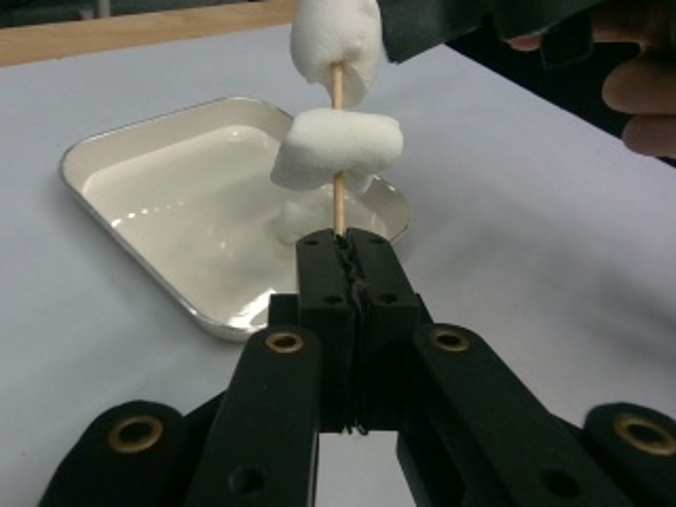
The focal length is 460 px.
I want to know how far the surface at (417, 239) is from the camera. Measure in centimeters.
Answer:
28.6 centimetres
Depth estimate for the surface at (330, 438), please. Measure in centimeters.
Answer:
18.3 centimetres
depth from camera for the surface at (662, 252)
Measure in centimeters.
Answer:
35.7 centimetres
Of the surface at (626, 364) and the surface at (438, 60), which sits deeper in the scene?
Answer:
The surface at (438, 60)
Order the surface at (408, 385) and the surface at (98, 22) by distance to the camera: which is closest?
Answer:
The surface at (408, 385)
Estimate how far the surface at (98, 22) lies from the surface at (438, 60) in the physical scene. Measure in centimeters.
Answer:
34.8 centimetres
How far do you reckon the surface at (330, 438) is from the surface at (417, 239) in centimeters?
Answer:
14.1 centimetres
